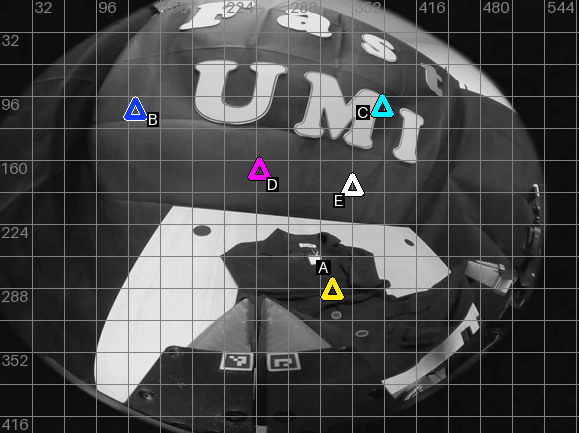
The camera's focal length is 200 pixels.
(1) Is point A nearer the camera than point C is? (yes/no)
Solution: Yes
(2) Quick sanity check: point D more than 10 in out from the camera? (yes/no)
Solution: Yes
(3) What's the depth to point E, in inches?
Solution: 29.4 in
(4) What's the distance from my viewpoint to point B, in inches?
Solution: 15.7 in
